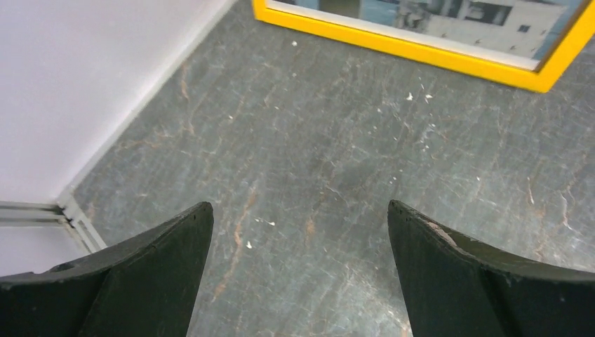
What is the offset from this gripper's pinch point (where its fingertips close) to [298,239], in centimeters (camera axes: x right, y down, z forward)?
(-0.3, 8.0, 28.2)

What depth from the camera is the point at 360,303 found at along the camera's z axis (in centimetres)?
39.5

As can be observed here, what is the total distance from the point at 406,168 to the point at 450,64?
15.4cm

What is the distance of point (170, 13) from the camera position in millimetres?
494

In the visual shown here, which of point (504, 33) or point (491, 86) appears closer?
point (504, 33)

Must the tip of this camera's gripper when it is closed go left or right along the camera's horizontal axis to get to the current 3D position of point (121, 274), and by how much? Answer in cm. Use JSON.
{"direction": "left", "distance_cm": 4.2}

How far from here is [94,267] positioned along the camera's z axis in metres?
0.072

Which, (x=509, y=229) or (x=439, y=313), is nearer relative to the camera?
(x=439, y=313)

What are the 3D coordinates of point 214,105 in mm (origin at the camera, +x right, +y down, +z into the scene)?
(-147, -106, 506)

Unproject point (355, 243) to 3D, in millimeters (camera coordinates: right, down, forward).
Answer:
(72, 101, 411)

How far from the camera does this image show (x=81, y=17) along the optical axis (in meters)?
0.410

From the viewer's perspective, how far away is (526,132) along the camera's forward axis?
1.254 feet

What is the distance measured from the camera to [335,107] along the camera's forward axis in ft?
1.484

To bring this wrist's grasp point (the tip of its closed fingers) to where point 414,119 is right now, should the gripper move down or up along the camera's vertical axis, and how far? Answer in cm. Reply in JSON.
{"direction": "up", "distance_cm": 8.9}

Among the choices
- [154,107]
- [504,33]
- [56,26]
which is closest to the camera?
[504,33]

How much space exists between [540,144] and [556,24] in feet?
0.450

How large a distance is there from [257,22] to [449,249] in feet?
1.711

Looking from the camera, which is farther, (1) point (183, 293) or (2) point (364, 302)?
(2) point (364, 302)

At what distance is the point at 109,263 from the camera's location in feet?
0.247

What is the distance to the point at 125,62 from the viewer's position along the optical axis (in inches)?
19.44

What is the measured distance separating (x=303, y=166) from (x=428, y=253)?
1.155ft

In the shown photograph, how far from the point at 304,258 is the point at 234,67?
329 millimetres

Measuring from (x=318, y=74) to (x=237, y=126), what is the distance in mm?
151

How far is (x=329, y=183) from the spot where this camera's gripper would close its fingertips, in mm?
288

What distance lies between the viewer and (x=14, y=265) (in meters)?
0.456

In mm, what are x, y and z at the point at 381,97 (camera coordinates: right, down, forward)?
(114, -104, 438)

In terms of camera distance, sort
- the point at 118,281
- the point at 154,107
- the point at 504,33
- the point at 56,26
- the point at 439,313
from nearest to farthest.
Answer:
the point at 118,281 < the point at 439,313 < the point at 504,33 < the point at 56,26 < the point at 154,107
